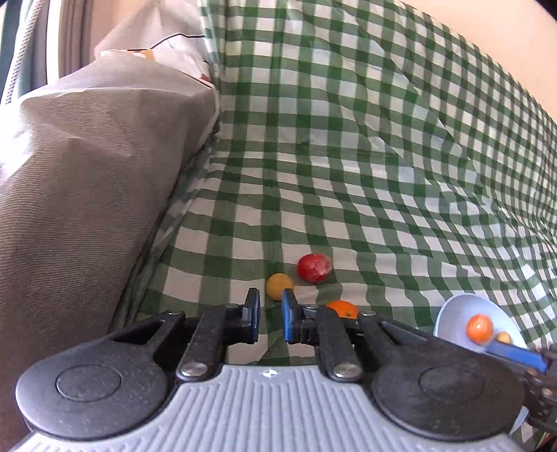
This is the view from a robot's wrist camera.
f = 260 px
Can you see whether the grey covered armrest at x=87, y=174 or the green checked cloth at x=348, y=156 is farther from the camera? -> The more distant is the green checked cloth.
Give me the depth of the spot at pixel x=444, y=188. -> I'd say 47.2 cm.
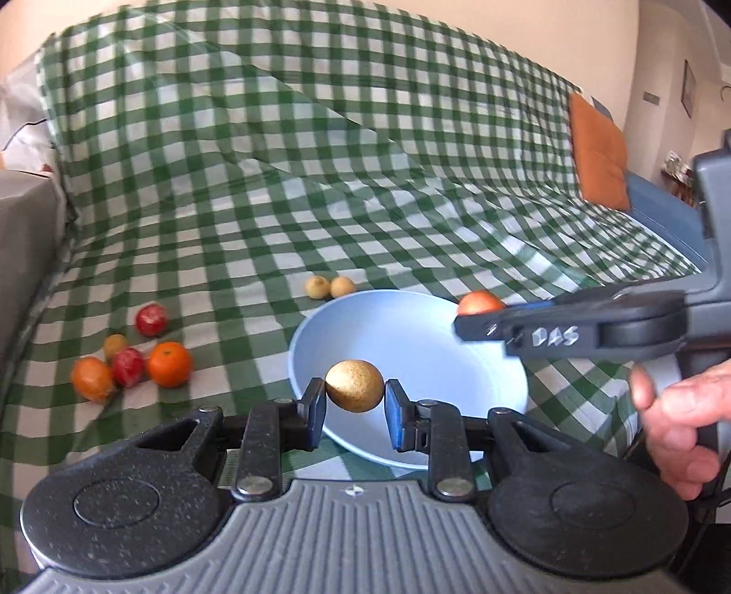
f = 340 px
Can you see whether the green checked cloth at x=366, y=206 or the orange cushion at x=599, y=156 is farther from the camera? -> The more distant is the orange cushion.
Give me the depth of the small golden-brown fruit at x=354, y=385. -> I'd say 14.3 cm.
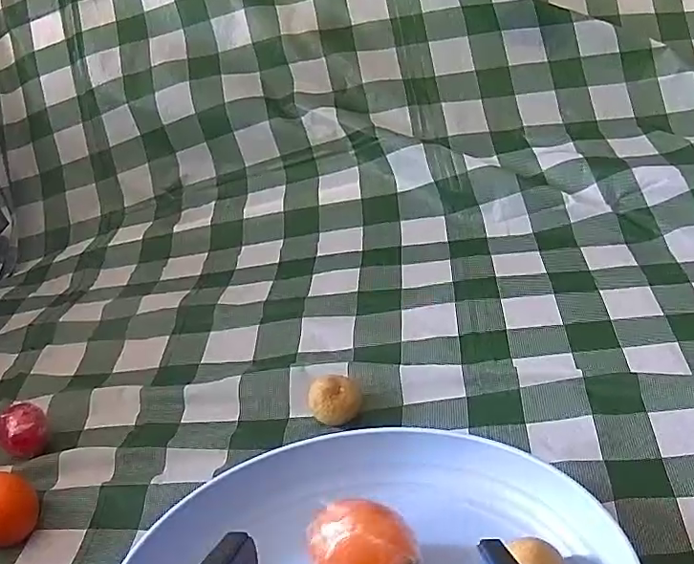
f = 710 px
Can you see whether the spot at pixel x=242, y=433 or the pale blue plate at x=601, y=519 is farther from the camera? -> The more distant is the spot at pixel x=242, y=433.
Give me the depth of the wrapped orange fruit at x=361, y=544. -> I'd say 25.3 cm.
